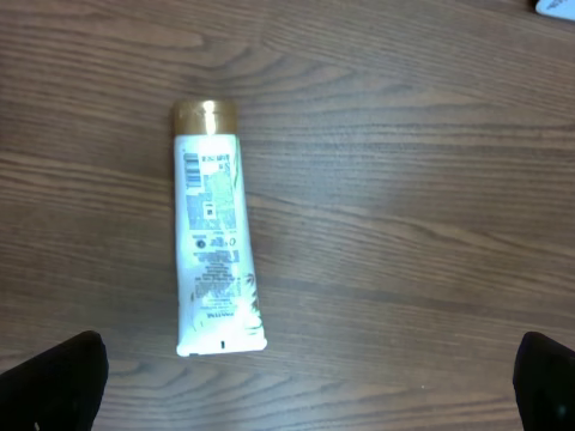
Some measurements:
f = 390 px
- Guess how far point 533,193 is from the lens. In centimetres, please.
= 36.9
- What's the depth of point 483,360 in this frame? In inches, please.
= 15.0
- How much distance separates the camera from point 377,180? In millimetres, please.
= 351
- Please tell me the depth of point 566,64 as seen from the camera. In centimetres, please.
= 36.1
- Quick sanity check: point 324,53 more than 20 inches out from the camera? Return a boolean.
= false
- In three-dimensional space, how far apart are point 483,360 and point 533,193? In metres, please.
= 0.174
